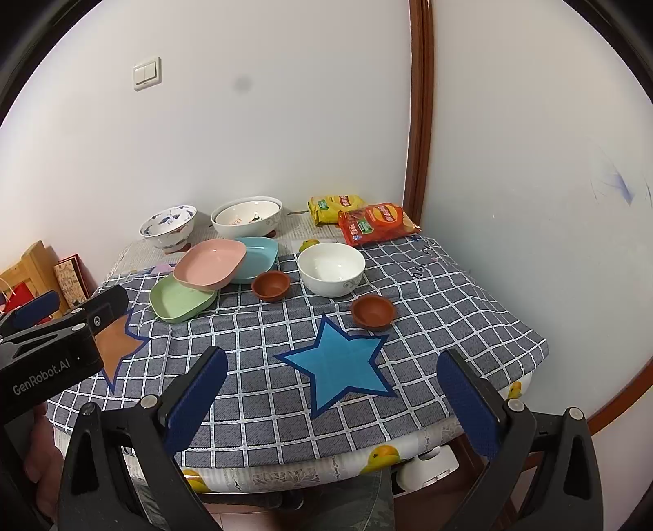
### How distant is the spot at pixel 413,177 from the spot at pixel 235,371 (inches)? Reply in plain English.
The estimated distance from the spot at pixel 413,177 to the spot at pixel 235,371 is 30.2 inches.

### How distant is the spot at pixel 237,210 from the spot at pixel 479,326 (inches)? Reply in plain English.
The estimated distance from the spot at pixel 237,210 to the spot at pixel 479,326 is 26.8 inches.

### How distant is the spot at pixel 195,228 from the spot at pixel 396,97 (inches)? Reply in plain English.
The estimated distance from the spot at pixel 195,228 to the spot at pixel 396,97 is 29.8 inches.

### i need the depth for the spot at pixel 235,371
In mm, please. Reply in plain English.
The distance from the camera to the spot at pixel 235,371 is 334 millimetres.

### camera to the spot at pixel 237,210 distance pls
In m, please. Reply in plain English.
The distance from the camera to the spot at pixel 237,210 is 0.689 metres.

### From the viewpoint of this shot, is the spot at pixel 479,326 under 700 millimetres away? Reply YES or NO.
YES

